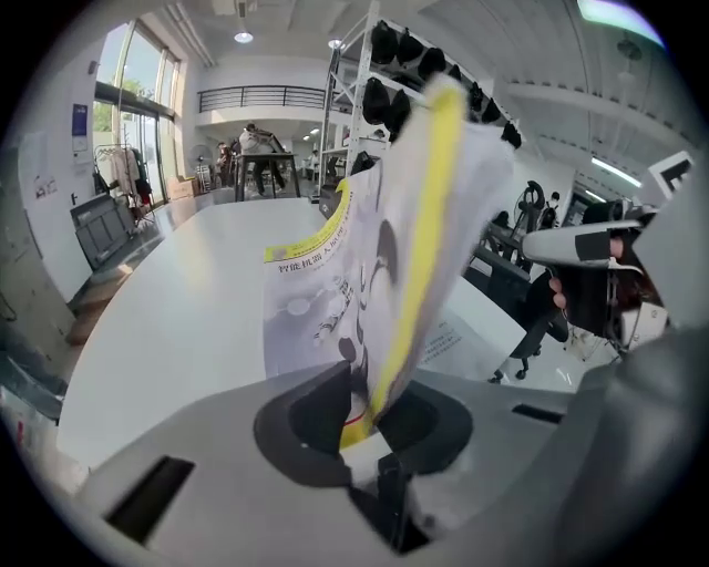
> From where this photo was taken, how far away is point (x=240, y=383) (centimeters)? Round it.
10
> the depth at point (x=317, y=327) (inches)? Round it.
6
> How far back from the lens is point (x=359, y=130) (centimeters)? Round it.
70
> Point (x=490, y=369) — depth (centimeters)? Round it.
13
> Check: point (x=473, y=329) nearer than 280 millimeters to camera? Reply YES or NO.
YES
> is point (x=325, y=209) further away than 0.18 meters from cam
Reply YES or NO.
YES
